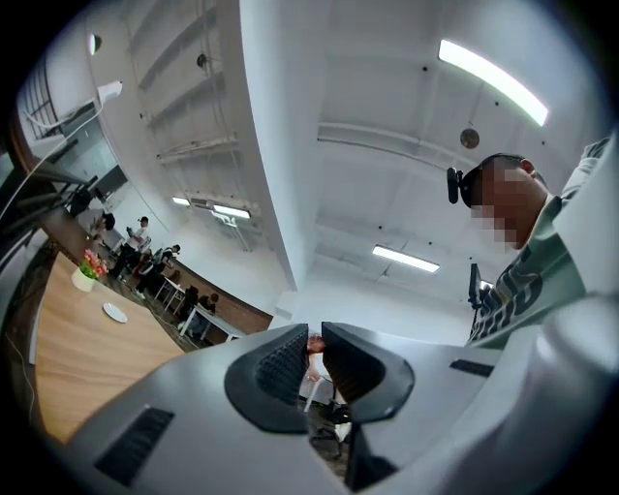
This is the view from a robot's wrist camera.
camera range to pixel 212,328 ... 3.06 metres
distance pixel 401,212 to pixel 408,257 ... 0.78 metres
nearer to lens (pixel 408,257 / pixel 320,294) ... Pixel 408,257
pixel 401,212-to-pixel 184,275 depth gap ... 1.59 metres
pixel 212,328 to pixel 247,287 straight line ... 1.44 metres
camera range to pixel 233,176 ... 3.03 metres
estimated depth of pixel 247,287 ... 3.56 metres
